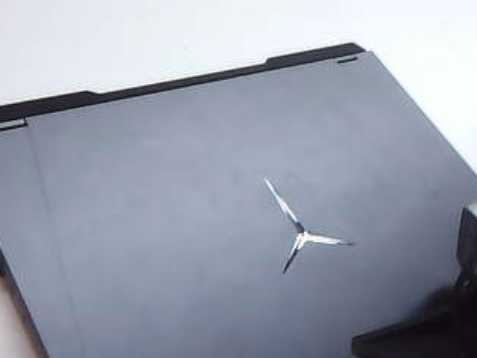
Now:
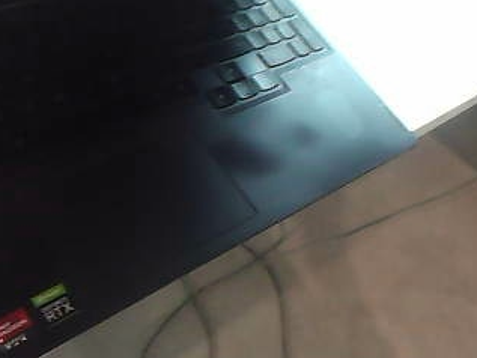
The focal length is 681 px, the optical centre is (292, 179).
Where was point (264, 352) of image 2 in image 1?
out of view
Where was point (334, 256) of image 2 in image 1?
out of view
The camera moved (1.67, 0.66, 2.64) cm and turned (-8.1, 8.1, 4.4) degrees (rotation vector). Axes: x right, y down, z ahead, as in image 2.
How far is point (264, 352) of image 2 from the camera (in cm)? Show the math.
Same point in image 1: out of view, so can't triangulate
Estimated depth ≈ 121.0 cm
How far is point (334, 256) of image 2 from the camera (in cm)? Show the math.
Same point in image 1: out of view, so can't triangulate
Estimated depth ≈ 138.2 cm
